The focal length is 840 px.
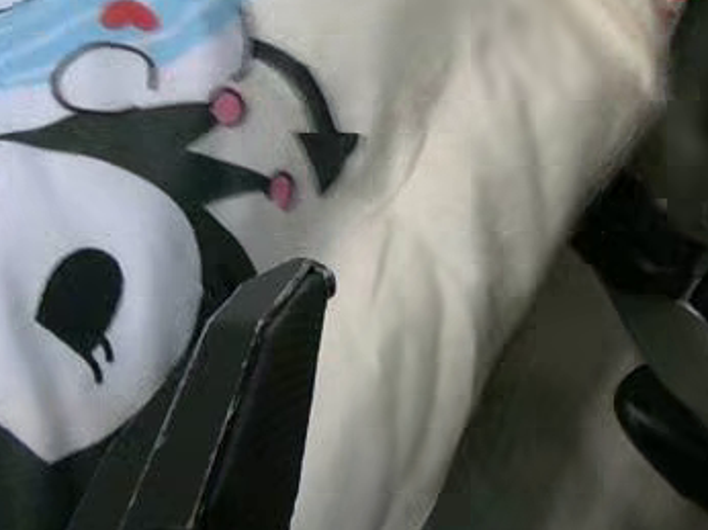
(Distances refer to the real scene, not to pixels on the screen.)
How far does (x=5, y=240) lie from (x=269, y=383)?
135mm

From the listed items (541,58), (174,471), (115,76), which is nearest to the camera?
(174,471)

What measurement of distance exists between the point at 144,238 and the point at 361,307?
0.063 m

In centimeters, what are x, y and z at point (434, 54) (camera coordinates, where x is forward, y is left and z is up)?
(26.4, -2.6, 6.7)

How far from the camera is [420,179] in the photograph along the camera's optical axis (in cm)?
25.5

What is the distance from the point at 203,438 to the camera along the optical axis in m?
0.077

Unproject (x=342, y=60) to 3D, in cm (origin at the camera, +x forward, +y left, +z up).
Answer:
(25.1, 0.3, 6.1)

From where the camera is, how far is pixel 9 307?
7.70 inches

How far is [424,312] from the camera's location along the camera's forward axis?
0.812ft

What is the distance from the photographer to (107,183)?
211 mm

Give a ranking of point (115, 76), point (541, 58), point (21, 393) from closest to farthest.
point (21, 393) < point (115, 76) < point (541, 58)

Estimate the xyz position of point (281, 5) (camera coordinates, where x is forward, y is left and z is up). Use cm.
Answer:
(25.0, 2.1, 7.7)

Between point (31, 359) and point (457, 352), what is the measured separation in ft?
0.375

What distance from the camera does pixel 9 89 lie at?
0.752 ft

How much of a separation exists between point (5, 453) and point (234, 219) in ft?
0.243

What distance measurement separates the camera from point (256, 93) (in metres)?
0.237

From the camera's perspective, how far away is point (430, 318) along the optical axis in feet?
0.814

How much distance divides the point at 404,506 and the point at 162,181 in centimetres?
11.0

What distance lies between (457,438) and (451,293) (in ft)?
0.141

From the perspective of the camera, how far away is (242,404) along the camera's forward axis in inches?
3.18

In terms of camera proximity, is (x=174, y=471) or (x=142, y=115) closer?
(x=174, y=471)

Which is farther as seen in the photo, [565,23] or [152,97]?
[565,23]
